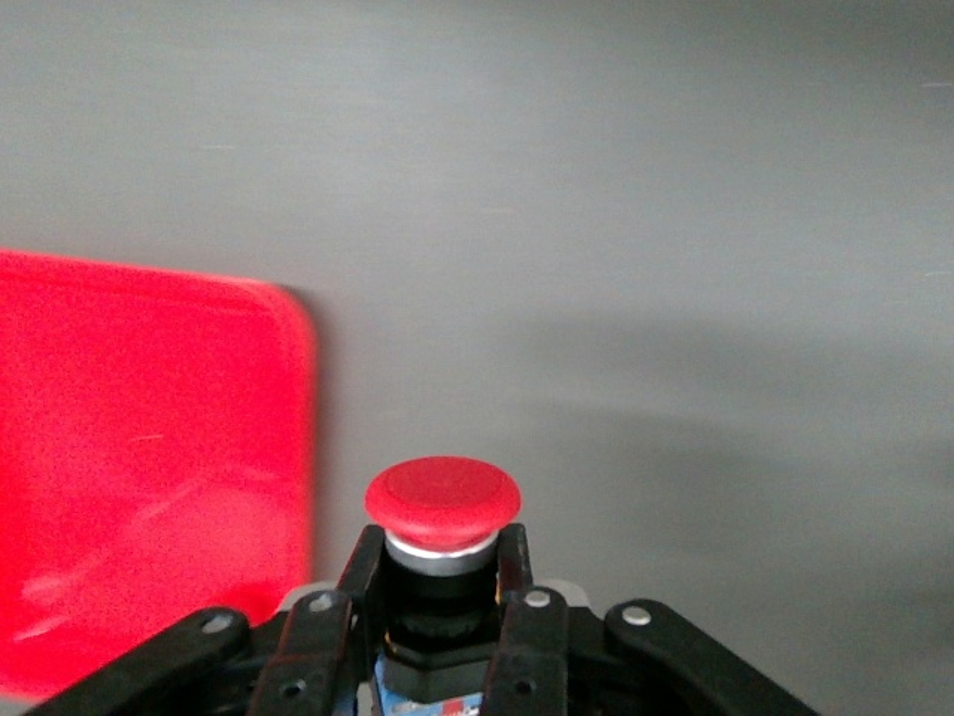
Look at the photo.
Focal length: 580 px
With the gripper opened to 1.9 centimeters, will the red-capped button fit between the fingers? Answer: nope
